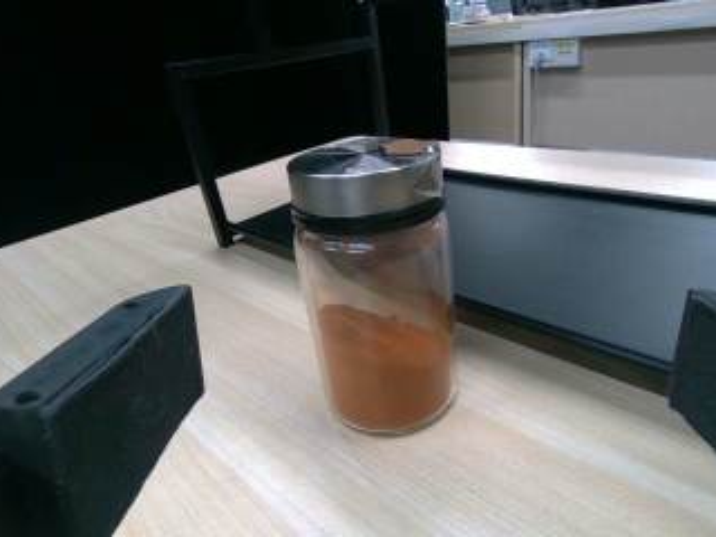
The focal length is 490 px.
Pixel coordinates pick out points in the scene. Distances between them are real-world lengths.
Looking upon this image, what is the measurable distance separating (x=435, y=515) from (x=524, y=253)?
213 millimetres

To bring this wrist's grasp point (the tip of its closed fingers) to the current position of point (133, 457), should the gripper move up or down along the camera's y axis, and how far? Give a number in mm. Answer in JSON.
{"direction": "down", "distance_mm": 21}

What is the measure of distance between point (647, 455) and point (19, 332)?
383 millimetres

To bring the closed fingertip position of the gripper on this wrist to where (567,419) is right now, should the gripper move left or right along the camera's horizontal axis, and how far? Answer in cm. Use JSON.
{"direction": "right", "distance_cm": 7.4}

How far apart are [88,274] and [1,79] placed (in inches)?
26.51

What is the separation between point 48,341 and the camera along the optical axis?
0.328m

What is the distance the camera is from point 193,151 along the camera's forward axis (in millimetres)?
428

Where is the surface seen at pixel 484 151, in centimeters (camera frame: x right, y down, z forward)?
(16.5, -15.4, 62.7)

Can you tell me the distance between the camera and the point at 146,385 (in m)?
0.076

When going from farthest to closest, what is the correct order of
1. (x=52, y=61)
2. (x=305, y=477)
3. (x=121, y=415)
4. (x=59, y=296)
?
1. (x=52, y=61)
2. (x=59, y=296)
3. (x=305, y=477)
4. (x=121, y=415)

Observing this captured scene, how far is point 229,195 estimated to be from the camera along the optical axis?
1.909ft

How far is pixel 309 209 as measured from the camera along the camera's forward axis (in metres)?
0.187

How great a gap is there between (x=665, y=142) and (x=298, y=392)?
1.628 m

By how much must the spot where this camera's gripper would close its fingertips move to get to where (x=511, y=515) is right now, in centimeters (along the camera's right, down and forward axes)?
(3.9, 8.1, 5.7)

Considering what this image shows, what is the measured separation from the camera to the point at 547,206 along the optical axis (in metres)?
0.410

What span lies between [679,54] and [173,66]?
1.492 metres

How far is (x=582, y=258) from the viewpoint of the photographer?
0.322 metres

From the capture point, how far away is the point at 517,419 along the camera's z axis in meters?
0.208

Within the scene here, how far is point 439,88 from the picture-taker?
4.282ft

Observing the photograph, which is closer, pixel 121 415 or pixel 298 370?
pixel 121 415

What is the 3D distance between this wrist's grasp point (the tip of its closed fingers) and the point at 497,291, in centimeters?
20.1

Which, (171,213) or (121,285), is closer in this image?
(121,285)

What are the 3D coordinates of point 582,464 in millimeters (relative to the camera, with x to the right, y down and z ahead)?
(87, 75, 182)

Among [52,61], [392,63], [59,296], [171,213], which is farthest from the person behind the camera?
[392,63]

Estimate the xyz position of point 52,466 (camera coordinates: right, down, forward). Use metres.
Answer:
(-0.035, 0.023, 0.058)

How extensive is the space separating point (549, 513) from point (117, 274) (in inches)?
14.78
